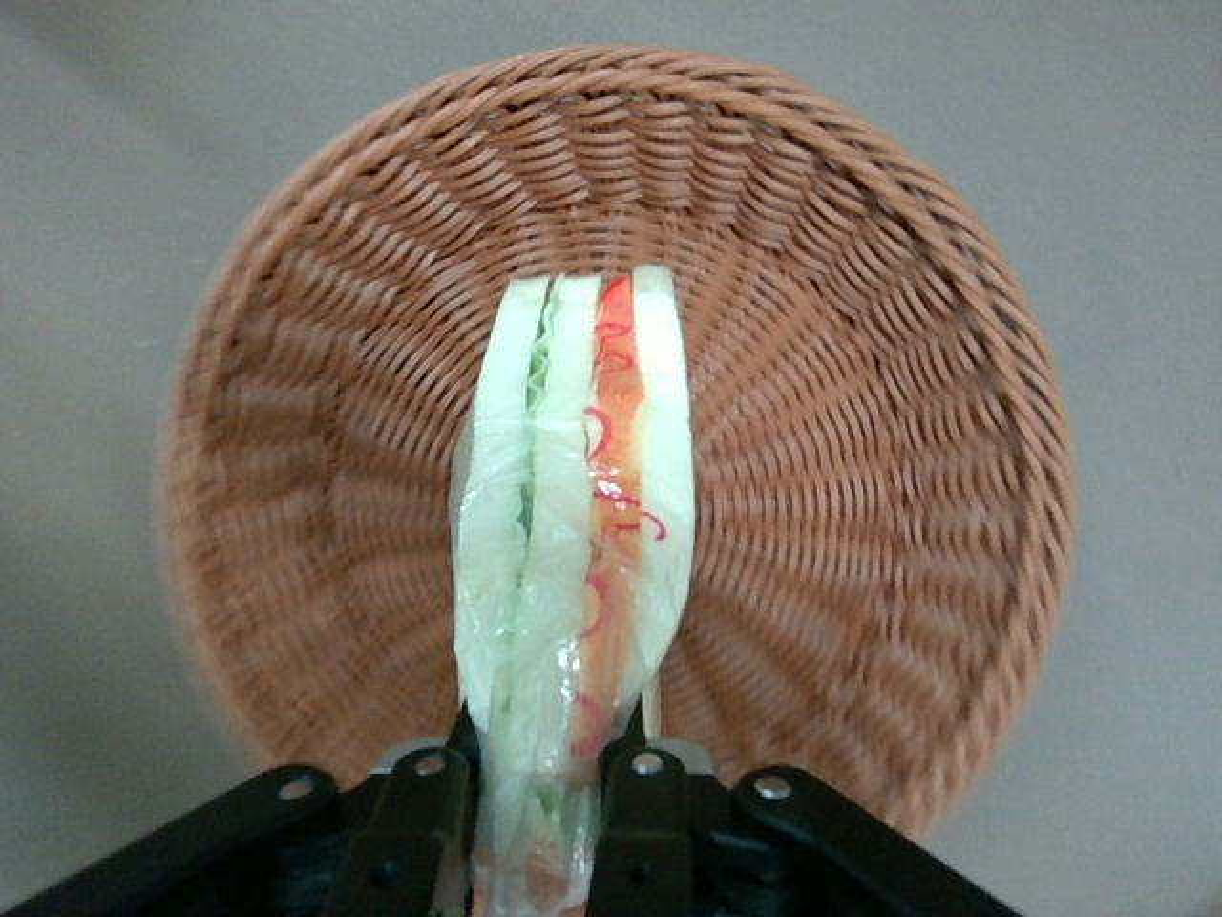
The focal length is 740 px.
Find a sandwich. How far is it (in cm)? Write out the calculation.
Location: (575, 554)
Edges: (455, 591), (688, 591)
Size in pixels = 688 - 455 = 233 px
Actual size ≈ 4.6 cm
Distance = focal length · actual size / size in pixels = 740 · 4.6 / 233 = 14.6 cm
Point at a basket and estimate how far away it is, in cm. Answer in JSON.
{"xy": [860, 480], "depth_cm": 27.1}
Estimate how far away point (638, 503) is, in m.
0.149
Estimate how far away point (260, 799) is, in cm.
10.6
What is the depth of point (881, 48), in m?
0.269
